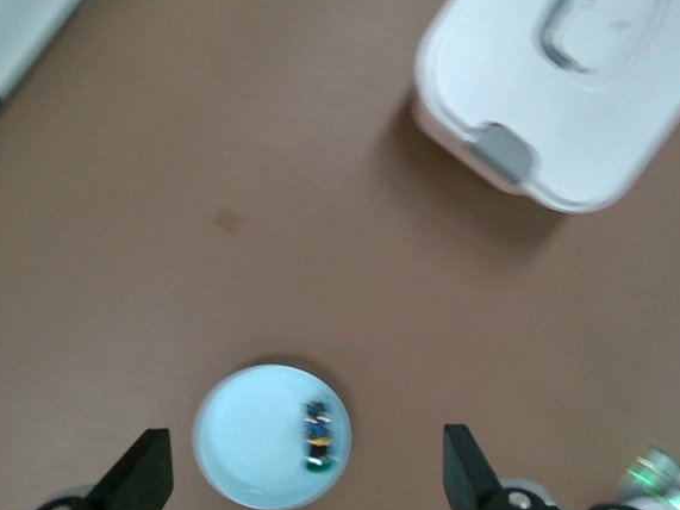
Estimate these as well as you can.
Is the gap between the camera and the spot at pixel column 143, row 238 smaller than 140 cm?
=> Yes.
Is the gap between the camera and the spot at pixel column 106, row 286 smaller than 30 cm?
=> No.
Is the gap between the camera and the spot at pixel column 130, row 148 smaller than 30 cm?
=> No.
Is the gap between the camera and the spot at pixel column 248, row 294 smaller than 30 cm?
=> No.
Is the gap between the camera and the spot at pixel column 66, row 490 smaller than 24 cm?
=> No.
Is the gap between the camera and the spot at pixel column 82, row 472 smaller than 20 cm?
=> No.
